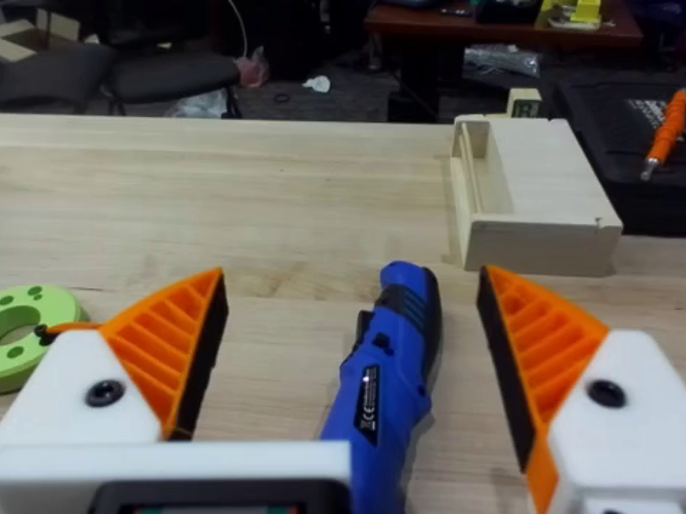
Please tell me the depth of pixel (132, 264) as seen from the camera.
44.0 cm.
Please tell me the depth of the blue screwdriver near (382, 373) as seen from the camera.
30.0 cm.
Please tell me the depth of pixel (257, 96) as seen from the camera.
294.4 cm.
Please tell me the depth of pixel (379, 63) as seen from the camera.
322.2 cm.
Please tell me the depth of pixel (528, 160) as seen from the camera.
46.3 cm.
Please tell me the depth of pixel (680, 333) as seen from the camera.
37.5 cm.
